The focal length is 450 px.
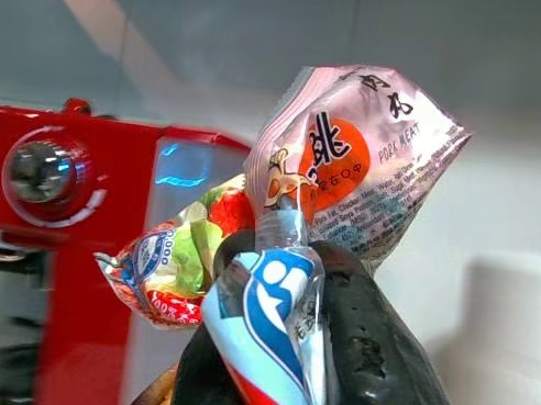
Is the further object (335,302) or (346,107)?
(346,107)

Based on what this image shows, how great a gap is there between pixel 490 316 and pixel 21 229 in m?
0.366

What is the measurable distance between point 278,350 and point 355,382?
0.011 m

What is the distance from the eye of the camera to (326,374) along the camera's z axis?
0.064 metres

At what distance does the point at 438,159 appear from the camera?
0.360 feet

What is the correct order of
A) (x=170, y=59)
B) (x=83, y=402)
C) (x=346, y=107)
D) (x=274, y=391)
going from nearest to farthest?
(x=274, y=391) < (x=346, y=107) < (x=83, y=402) < (x=170, y=59)

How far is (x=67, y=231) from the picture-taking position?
31.9 cm

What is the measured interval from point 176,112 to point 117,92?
0.083 meters

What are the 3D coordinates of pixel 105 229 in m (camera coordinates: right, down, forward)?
(-0.119, 0.020, 0.316)

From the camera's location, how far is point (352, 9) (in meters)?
0.520

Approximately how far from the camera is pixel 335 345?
0.063 meters

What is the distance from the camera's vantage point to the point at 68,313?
0.313m

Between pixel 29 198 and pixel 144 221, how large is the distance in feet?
0.276

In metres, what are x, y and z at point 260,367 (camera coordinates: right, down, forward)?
(-0.001, 0.021, 0.057)

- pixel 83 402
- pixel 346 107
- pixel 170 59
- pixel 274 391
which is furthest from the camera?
pixel 170 59

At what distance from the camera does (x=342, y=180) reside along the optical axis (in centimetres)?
10.4

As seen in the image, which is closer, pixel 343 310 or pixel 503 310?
pixel 343 310

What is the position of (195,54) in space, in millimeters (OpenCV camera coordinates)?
(-93, -182, 552)

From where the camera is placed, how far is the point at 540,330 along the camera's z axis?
30.9cm

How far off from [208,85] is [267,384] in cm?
52.7

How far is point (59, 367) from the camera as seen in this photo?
0.307 metres

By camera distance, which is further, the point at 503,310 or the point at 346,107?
the point at 503,310

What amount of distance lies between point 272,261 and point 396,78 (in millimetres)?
65
